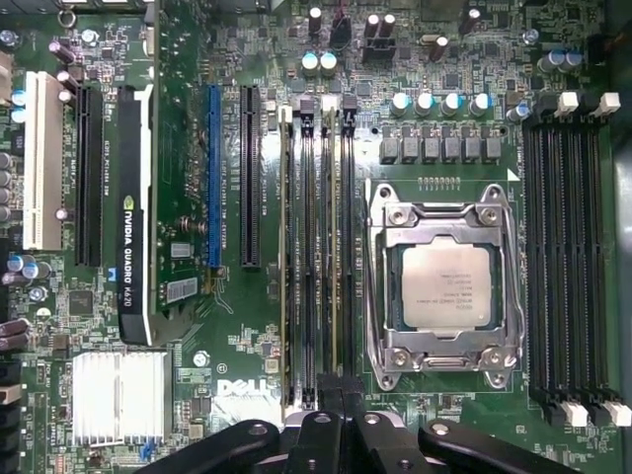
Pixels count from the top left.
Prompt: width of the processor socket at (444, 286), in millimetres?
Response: 43 mm

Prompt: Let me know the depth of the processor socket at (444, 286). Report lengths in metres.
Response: 0.190 m

